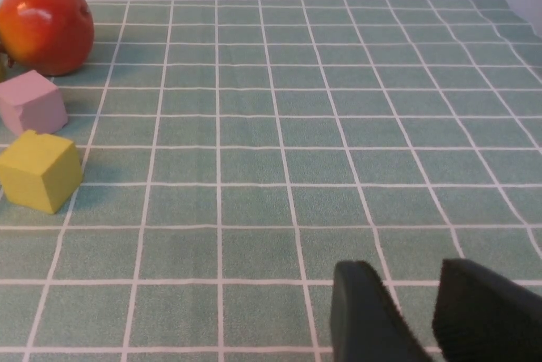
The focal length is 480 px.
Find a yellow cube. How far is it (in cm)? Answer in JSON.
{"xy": [38, 166], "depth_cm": 29.2}
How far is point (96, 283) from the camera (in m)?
0.273
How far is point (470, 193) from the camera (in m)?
0.324
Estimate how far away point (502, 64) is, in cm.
44.4
